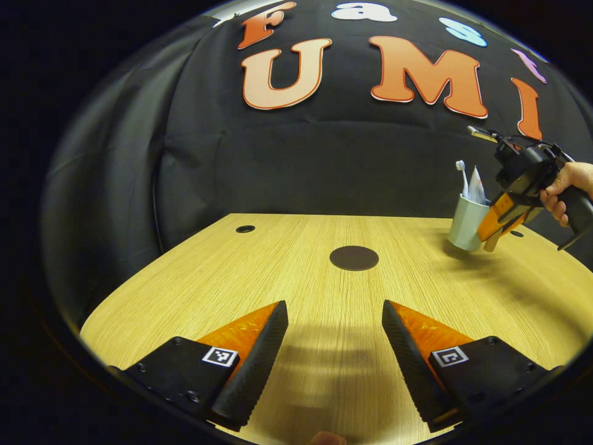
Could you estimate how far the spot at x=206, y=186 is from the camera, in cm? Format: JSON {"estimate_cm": 65.2}
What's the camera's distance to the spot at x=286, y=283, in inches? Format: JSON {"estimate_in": 12.7}
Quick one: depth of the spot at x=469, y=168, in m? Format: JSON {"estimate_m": 0.439}
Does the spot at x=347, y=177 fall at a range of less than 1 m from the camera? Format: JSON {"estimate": true}
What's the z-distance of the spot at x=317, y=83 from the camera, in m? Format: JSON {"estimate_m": 0.443}
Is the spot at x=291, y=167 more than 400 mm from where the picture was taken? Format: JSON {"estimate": true}
